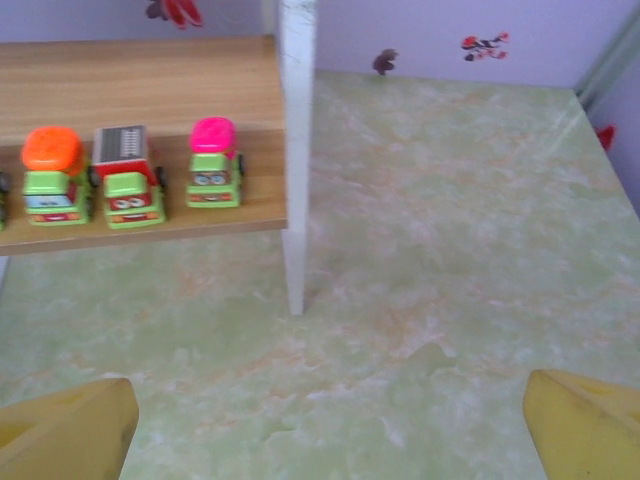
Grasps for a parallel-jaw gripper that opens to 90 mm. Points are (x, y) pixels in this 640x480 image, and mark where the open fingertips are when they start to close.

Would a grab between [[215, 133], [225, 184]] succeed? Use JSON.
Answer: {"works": false, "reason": "finger_hits_object"}

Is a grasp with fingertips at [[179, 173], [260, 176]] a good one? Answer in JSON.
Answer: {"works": false, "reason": "blocked"}

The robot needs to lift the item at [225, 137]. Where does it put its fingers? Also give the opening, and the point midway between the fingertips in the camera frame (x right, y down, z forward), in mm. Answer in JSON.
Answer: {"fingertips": [[184, 162], [255, 152]], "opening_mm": 45, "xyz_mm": [-66, -53, 249]}

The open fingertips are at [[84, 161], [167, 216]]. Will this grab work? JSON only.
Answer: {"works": false, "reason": "blocked"}

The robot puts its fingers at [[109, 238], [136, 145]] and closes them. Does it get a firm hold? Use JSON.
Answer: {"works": true}

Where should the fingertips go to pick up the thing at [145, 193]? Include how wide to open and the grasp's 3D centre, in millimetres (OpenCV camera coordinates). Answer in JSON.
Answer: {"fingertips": [[92, 194], [183, 184]], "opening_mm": 52, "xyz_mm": [-110, -30, 230]}

